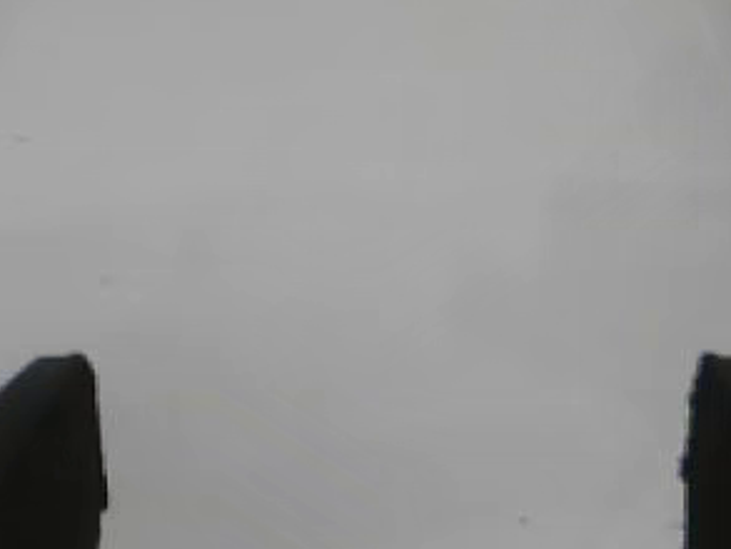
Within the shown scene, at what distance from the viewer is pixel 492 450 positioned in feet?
1.219

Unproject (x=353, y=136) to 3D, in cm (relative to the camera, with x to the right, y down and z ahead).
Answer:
(-0.4, -4.6, 42.7)

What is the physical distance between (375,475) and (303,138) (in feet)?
0.390

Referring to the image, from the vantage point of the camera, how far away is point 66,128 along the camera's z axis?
42.7cm

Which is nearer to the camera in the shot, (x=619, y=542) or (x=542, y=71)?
(x=619, y=542)

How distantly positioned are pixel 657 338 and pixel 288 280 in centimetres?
11.3

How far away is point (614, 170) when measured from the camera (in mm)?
420

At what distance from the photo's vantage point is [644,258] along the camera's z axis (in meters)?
0.403

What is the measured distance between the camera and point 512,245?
0.405 meters

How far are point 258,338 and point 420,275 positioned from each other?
0.053 metres

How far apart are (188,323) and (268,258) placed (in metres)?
0.032

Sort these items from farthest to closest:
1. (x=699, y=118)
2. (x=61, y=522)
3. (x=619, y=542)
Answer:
(x=699, y=118) > (x=619, y=542) > (x=61, y=522)

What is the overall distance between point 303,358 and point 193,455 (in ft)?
0.139

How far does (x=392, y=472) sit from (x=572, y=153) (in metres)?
0.126

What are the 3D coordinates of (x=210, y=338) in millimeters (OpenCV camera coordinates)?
(-46, 19, 389)

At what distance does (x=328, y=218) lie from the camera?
41.0 centimetres

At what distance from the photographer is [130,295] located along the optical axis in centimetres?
39.6

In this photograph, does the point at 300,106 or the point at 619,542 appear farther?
the point at 300,106

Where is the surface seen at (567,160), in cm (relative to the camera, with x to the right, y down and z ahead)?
(6.7, -3.7, 42.2)

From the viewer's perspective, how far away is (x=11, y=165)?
0.420 metres

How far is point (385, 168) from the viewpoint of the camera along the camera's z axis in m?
0.420

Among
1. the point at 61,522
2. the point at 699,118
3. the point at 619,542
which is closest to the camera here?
the point at 61,522

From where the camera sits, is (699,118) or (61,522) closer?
(61,522)
